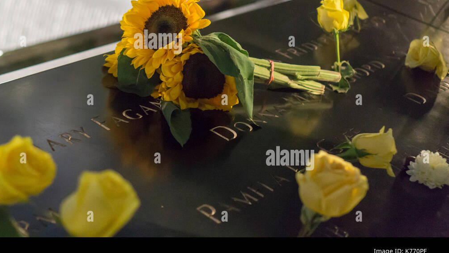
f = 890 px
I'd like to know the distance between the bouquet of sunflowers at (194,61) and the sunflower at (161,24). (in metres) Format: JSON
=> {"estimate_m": 0.07}
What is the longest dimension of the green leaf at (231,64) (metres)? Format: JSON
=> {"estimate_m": 0.13}
